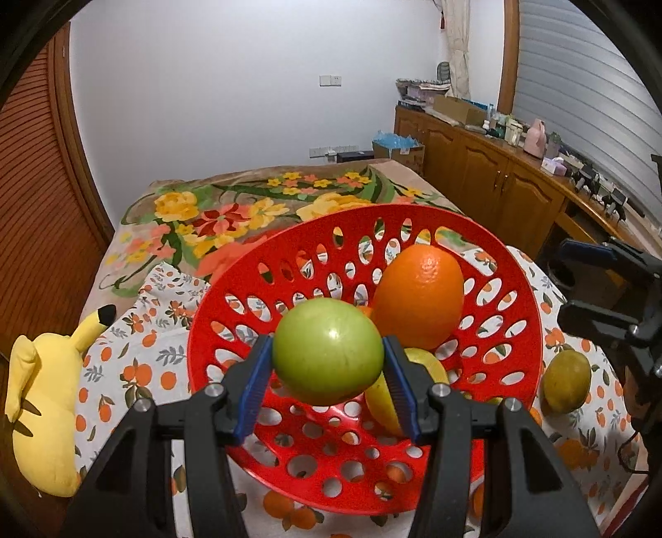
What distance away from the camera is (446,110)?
131.6 centimetres

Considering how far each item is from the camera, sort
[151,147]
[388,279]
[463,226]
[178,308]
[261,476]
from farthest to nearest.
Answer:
[151,147] → [178,308] → [463,226] → [388,279] → [261,476]

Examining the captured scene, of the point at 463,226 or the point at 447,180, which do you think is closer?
the point at 463,226

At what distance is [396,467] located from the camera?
15.4cm

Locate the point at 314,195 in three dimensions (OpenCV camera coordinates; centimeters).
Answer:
(-5.6, -32.2, 100.4)

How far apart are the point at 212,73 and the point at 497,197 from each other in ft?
6.527

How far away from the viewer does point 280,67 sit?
1.323 m

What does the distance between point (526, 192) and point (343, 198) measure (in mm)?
971

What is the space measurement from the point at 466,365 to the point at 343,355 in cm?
15.0

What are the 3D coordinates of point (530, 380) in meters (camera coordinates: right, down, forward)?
(0.133, 0.069, 0.116)

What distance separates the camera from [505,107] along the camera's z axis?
3.825ft

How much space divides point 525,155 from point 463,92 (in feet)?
2.648

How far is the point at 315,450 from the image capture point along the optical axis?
0.128 metres

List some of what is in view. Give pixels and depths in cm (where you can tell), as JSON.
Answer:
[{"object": "yellow fruit", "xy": [384, 399]}, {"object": "green apple", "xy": [327, 351], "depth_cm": 9.4}, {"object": "yellow plush toy", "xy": [37, 397]}, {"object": "red perforated basket", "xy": [514, 330]}]

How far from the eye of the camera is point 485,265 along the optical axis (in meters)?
0.316

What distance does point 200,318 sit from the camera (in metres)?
0.141

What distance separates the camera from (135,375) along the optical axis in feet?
0.651

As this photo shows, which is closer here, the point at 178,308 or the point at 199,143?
the point at 178,308
